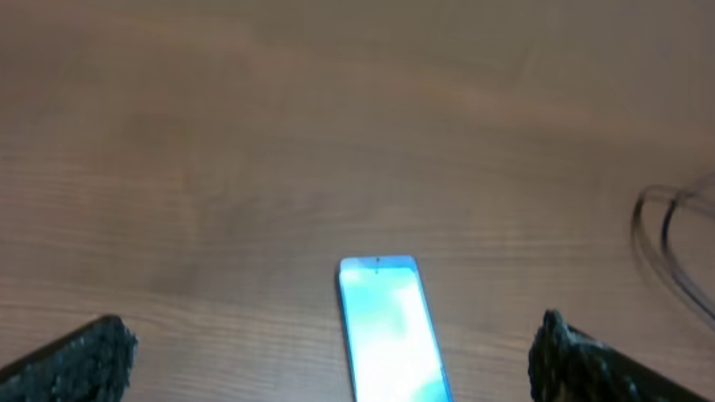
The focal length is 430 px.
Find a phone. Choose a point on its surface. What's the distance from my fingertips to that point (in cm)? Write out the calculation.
Where the fingertips would meet: pixel (333, 341), depth ≈ 9.5 cm
Phone: pixel (398, 377), depth ≈ 33.2 cm
Forward = object depth − fingertip depth = 33.2 − 9.5 = 23.7 cm
Right of the fingertips ≈ 4.9 cm
Down from the fingertips ≈ 11.3 cm
Distance = √(forward² + right² + down²) = √(23.7² + 4.9² + 11.3²) = 26.7 cm
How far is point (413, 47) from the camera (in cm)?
58.1
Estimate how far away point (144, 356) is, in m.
0.31
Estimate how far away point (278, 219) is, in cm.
40.4
